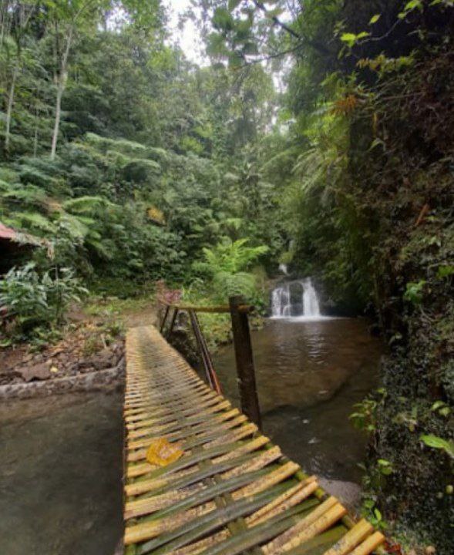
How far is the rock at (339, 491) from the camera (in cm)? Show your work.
Opposite edges: (318, 477), (357, 510)
Physical span ~ 42.6 cm
Apparent span = sqrt((357 - 318)**2 + (510 - 477)**2) = 51 px
Focal length ~ 280 px
Depth = focal length * physical span / apparent span = 280 * 42.6 / 51 = 233.9 cm
